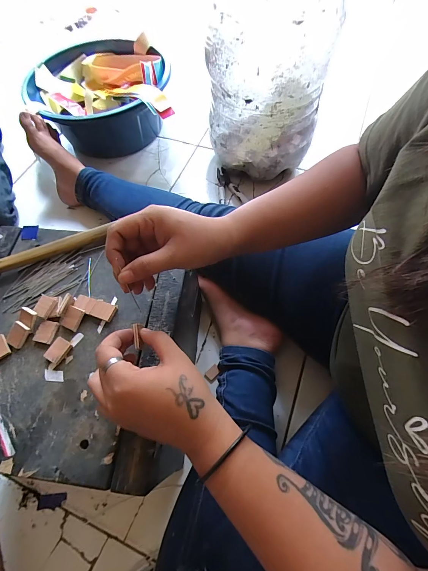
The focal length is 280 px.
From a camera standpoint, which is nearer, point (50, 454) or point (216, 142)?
point (50, 454)

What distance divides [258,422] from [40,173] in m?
0.787

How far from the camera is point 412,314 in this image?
0.168m

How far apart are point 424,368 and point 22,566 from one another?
561 mm

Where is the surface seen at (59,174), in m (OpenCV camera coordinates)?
(-0.348, -0.250, 0.633)

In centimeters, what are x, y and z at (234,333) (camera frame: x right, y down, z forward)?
(3.4, 8.0, 46.7)

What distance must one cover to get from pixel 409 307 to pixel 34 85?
3.044 feet

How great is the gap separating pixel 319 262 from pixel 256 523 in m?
0.323

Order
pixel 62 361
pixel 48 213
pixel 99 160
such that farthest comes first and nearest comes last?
1. pixel 99 160
2. pixel 48 213
3. pixel 62 361

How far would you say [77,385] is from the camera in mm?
292

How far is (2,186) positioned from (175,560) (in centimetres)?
73.6

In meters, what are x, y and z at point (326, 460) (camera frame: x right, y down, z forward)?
(0.125, 0.196, 0.313)

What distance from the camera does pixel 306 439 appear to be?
0.354 metres

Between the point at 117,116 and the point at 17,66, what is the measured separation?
4.422ft

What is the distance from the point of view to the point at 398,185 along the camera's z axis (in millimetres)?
195

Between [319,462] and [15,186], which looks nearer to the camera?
[319,462]

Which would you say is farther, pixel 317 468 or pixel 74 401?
pixel 317 468

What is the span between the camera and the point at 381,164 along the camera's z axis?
0.260 meters

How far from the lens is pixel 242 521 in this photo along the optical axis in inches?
8.04

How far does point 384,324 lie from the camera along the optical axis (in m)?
0.183

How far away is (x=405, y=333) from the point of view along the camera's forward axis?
0.170 meters

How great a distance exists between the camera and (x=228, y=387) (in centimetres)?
41.8

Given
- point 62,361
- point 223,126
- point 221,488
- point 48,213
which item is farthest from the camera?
point 48,213
